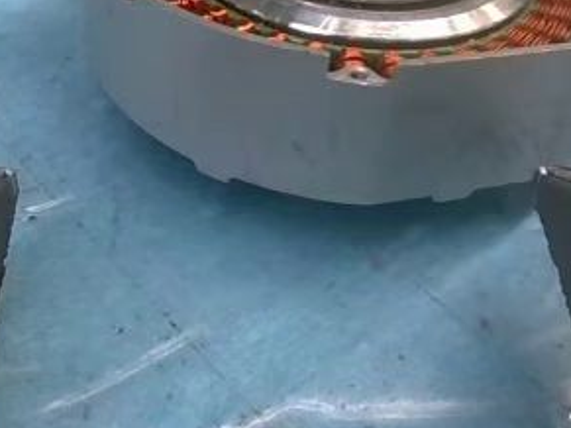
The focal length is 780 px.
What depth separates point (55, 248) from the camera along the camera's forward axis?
0.114 meters

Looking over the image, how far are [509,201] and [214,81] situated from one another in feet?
0.185

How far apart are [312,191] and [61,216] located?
0.127 ft

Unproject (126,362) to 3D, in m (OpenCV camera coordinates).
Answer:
(-0.021, 0.019, 0.102)

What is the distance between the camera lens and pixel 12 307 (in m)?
0.105

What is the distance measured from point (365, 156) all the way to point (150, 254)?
35mm

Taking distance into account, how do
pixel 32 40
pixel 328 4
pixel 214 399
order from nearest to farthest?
pixel 214 399 → pixel 328 4 → pixel 32 40

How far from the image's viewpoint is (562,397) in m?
0.108

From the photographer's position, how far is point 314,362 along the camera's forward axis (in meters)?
0.106

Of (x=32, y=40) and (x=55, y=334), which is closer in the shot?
(x=55, y=334)

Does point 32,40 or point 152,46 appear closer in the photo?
point 152,46

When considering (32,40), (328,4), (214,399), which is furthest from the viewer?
(32,40)

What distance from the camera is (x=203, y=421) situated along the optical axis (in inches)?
3.85

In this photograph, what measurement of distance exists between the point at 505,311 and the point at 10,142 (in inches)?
3.27

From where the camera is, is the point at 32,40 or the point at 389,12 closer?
the point at 389,12

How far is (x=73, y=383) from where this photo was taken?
0.324 ft

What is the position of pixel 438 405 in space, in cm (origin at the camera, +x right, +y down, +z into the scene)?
(1.9, 2.4, 10.4)

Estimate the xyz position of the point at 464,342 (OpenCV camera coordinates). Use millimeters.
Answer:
(24, 18, 112)

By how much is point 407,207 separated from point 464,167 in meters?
0.017

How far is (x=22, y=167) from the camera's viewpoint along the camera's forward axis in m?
0.124

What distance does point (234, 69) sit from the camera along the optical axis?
10.3cm

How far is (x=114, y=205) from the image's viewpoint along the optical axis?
0.121 metres

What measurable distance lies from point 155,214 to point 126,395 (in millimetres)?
32
